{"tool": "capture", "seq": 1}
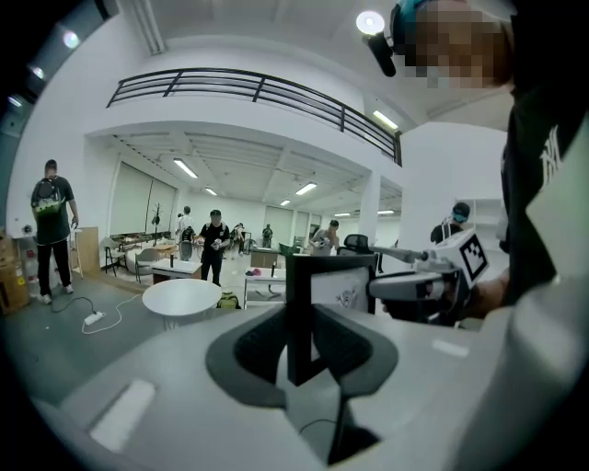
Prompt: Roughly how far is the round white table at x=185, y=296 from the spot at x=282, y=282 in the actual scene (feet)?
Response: 3.9 feet

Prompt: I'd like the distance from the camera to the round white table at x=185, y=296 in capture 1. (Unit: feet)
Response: 2.7 feet

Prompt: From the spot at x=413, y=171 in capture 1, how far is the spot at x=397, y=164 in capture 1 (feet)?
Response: 1.6 feet

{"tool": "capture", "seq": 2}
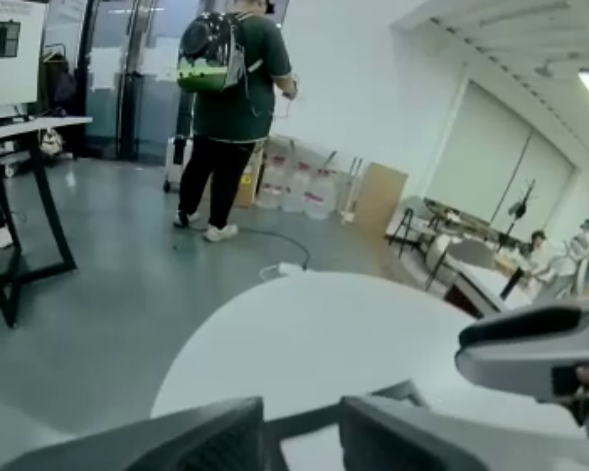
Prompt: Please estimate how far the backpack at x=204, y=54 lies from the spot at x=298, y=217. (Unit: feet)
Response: 5.9 feet

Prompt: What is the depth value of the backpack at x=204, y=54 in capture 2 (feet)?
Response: 3.7 feet

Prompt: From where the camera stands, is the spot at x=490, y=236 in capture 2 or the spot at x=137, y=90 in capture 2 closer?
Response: the spot at x=137, y=90 in capture 2

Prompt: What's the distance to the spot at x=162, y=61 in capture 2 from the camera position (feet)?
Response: 9.0 feet

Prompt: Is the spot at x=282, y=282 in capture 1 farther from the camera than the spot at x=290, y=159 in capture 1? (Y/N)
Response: N

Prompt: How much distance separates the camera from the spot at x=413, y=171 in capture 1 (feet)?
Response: 7.6 feet

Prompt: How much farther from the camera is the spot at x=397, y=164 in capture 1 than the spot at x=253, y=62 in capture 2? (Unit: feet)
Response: 4.4 feet

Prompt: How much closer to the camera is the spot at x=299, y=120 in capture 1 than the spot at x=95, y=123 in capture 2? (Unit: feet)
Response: 4.0 feet

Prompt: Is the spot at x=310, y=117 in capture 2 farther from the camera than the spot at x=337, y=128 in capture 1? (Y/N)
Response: Y

